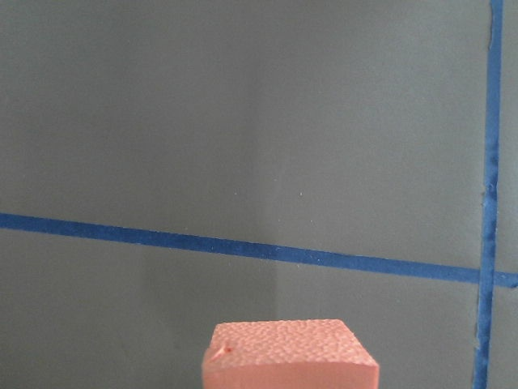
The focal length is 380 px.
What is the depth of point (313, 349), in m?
0.129
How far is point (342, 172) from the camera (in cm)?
25.0
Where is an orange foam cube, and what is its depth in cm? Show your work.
Pixel: (287, 356)
Edges: (205, 354), (368, 354)
Span in the image = 368 − 205 = 163 px
True span ≈ 5.6 cm
Depth = focal length × true span ÷ span in the image = 380 × 5.6 ÷ 163 = 13.1 cm
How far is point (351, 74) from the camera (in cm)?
25.7
